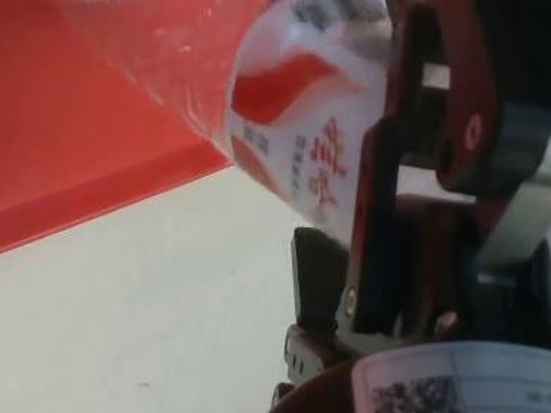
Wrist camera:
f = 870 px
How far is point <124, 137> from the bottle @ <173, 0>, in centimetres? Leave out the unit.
13
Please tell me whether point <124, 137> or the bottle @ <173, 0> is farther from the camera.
point <124, 137>
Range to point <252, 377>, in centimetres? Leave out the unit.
63
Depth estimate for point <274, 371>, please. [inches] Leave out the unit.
26
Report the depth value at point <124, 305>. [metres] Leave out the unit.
0.46
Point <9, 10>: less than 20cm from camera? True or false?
False
